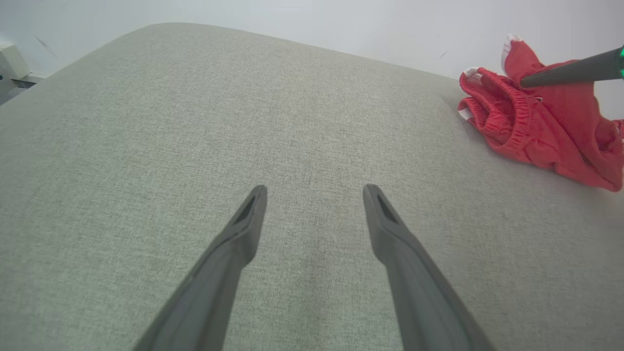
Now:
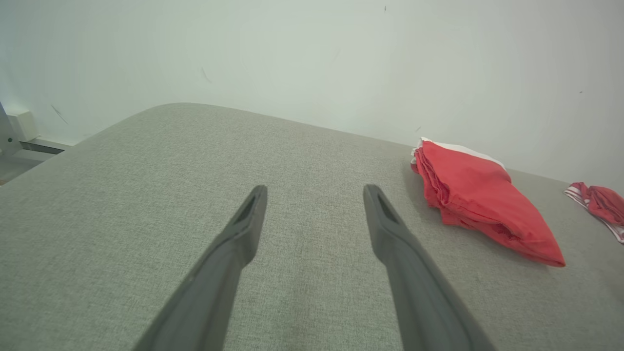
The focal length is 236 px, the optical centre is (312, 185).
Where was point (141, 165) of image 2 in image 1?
[126, 89]
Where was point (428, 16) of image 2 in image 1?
out of view
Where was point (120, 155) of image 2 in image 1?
[102, 78]
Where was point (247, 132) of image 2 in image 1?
[246, 52]
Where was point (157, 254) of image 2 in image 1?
[150, 183]
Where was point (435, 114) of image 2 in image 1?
[466, 35]
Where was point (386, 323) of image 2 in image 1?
hidden
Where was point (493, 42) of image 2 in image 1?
out of view
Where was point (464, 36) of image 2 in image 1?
out of view
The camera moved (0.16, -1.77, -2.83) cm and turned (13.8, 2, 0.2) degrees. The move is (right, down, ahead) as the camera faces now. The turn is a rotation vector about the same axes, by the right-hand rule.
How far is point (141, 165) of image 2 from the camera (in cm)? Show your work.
Same point in image 1: (126, 89)
Lens distortion: too large to triangulate
Depth ~ 27.8 cm
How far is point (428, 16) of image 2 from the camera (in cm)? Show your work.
Same point in image 1: out of view, so can't triangulate
Depth ~ 52.6 cm
